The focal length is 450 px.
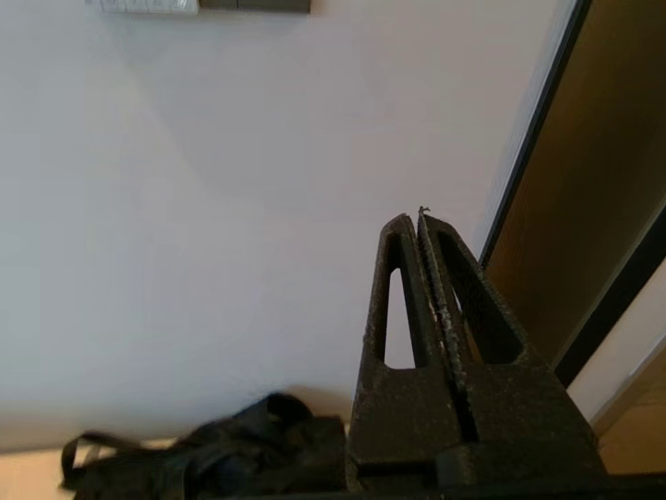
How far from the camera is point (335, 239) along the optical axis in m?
0.539

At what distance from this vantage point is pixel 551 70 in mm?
408

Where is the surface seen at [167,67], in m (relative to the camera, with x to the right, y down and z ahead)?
(-0.142, -0.157, 0.393)

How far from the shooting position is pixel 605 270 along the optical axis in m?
0.658

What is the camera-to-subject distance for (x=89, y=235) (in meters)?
0.502

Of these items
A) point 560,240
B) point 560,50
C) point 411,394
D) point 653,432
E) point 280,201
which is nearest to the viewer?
point 411,394

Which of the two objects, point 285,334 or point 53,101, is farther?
point 285,334

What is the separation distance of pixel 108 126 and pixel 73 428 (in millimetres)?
576

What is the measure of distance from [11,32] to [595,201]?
0.623 m

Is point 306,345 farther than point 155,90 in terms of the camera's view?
Yes

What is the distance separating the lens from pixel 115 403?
0.723 m

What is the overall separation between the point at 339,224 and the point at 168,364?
1.145 ft

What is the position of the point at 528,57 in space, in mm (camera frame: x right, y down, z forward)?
(181, -178, 406)

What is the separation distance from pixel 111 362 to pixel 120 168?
333 mm

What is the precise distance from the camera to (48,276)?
0.534 m

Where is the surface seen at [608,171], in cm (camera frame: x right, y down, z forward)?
(32.8, -9.4, 51.6)

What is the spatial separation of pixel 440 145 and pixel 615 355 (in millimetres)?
615

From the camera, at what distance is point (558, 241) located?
592 mm

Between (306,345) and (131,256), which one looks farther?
(306,345)

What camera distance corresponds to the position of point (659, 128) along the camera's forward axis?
483 millimetres

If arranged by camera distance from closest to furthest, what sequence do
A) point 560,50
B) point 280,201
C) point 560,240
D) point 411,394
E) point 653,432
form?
point 411,394 < point 560,50 < point 280,201 < point 560,240 < point 653,432

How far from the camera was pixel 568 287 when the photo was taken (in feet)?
2.204

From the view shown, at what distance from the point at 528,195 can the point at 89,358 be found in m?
0.624
